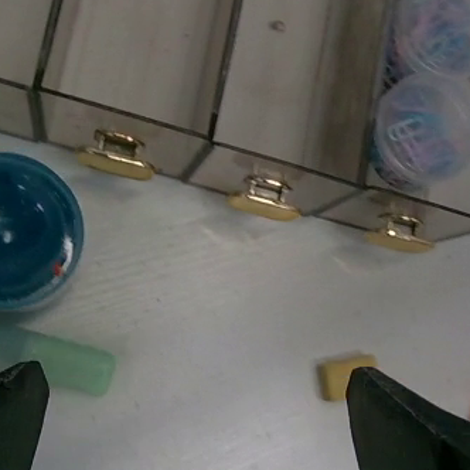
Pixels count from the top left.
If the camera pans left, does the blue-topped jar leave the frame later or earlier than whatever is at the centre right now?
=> later
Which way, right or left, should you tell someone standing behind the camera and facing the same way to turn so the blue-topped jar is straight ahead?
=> left
